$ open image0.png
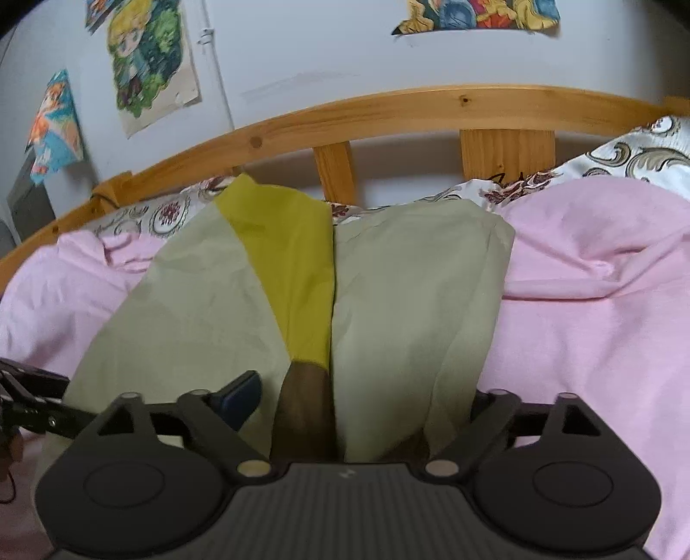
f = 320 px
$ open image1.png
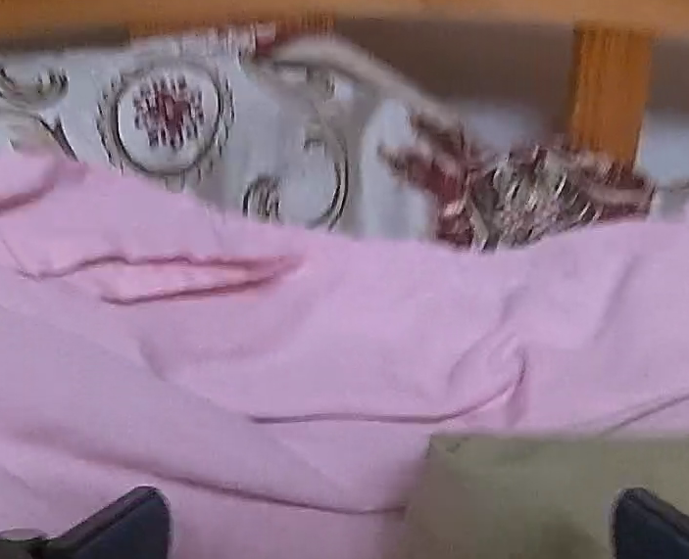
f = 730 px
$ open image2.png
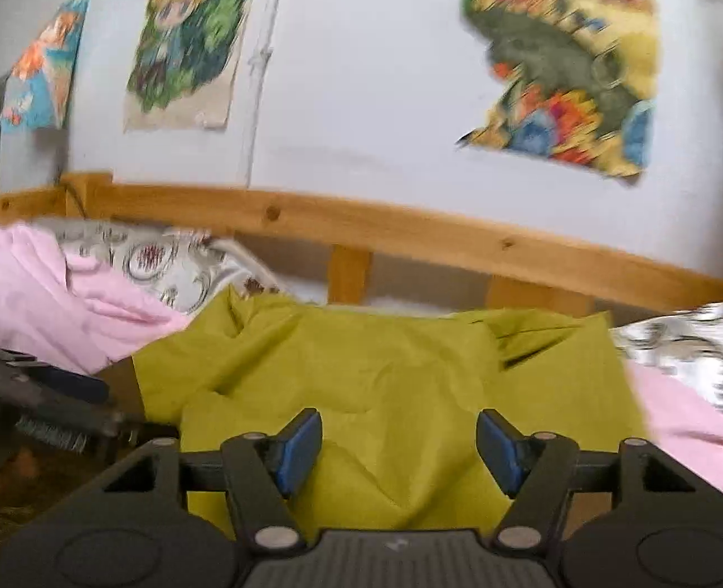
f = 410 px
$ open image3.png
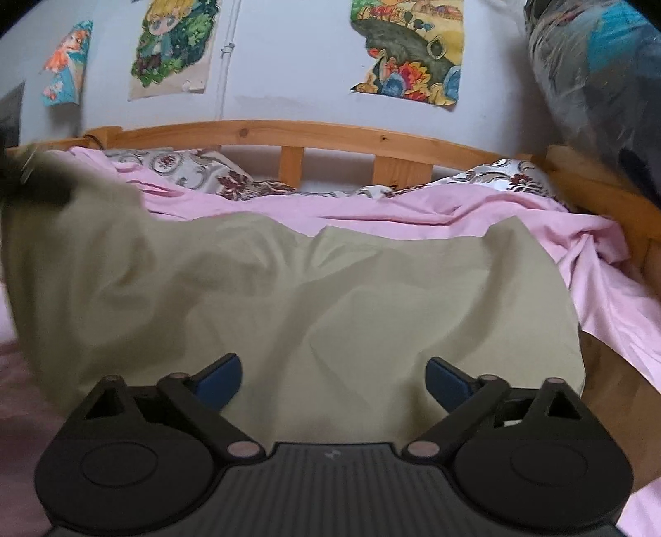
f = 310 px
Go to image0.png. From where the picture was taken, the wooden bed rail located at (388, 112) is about 32.1 cm away.
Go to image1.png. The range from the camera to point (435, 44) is 41.1 cm.
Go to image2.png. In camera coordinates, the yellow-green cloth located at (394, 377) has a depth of 27.5 cm.
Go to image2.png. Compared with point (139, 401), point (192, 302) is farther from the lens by 17.2 cm.
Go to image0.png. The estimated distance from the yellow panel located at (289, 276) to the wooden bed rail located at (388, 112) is 25.1 cm.
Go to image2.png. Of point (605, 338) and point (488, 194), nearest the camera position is point (605, 338).
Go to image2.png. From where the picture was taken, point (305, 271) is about 52.3 cm away.
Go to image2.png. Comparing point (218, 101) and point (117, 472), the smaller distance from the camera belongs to point (117, 472).
